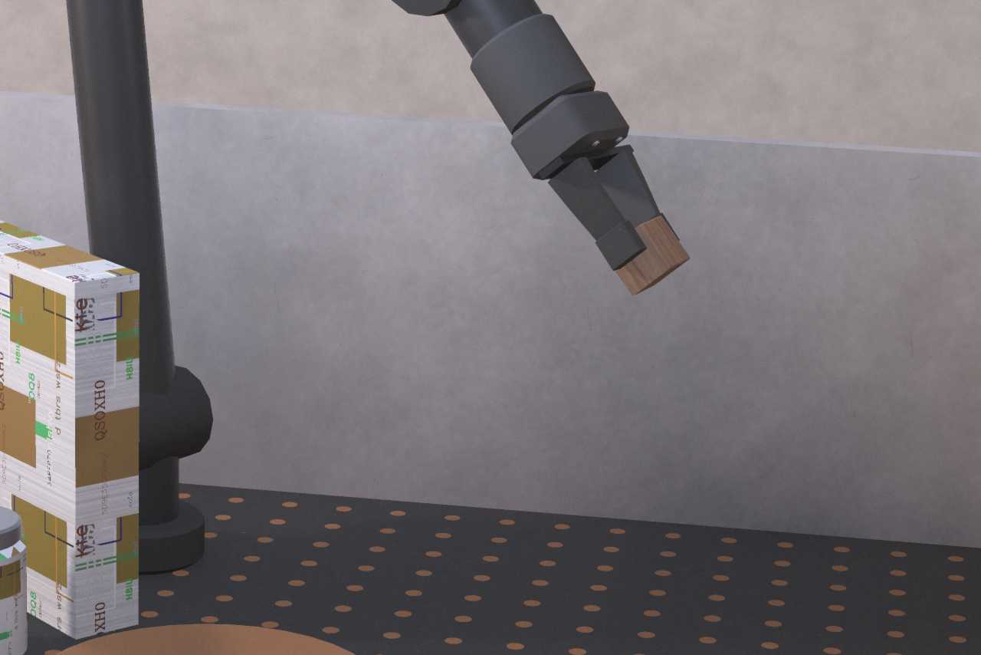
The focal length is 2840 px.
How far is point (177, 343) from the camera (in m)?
2.41
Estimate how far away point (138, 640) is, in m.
2.03
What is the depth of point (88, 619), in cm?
208.7
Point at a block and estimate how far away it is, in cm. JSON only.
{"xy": [654, 257], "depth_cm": 188.4}
